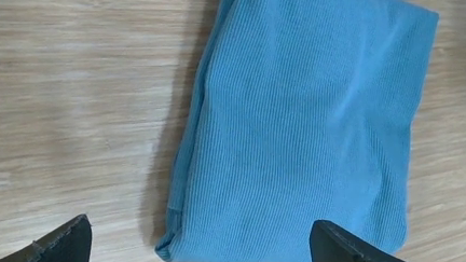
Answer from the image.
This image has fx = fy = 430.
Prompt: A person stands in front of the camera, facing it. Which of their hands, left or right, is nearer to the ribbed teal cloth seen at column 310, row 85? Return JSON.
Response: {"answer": "left"}

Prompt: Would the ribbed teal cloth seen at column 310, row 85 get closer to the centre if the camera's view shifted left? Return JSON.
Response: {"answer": "no"}

